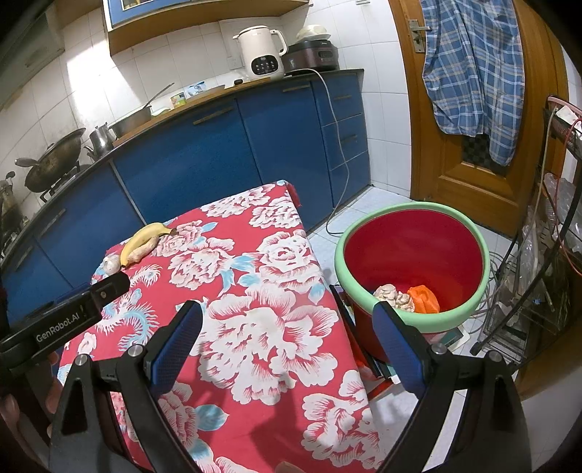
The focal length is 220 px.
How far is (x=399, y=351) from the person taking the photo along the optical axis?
7.7 centimetres

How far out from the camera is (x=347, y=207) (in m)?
1.299

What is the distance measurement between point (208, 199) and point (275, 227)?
480 millimetres

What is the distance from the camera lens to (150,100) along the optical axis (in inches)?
23.65

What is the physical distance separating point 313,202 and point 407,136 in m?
0.660

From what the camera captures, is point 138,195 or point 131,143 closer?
point 131,143

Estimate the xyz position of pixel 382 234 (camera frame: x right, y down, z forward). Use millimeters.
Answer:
(178, -13, 402)

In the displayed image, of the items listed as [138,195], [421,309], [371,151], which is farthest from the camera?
[371,151]

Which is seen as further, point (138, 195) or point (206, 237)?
point (138, 195)

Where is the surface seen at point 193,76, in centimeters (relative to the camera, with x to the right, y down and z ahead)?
(-51.9, -89.2, 88.7)

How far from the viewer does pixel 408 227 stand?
388 mm

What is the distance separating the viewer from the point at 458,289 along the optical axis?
12.77 inches

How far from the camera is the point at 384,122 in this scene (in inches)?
41.83

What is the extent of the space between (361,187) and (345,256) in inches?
44.86

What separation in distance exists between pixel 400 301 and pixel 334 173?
862mm

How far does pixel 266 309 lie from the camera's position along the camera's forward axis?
259mm

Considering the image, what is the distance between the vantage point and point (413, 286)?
1.515 ft

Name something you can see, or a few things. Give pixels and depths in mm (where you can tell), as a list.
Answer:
- crumpled whitish wad (395, 297): 411 mm
- wooden door (455, 146): 797 mm
- wire rack (538, 273)
- orange scrap (424, 298): 416 mm
